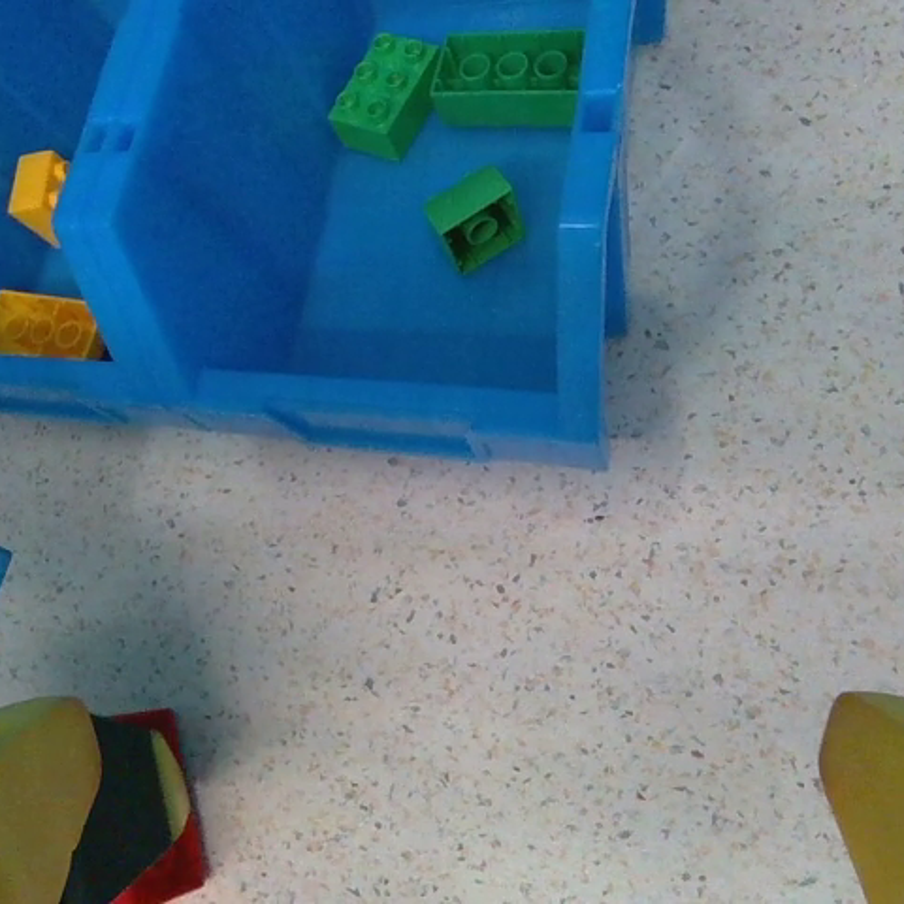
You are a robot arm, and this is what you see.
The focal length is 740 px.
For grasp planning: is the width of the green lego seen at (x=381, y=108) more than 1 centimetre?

Yes

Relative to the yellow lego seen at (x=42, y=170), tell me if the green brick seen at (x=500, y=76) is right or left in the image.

Right

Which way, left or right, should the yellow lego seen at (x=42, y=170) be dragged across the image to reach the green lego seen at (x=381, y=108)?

Right

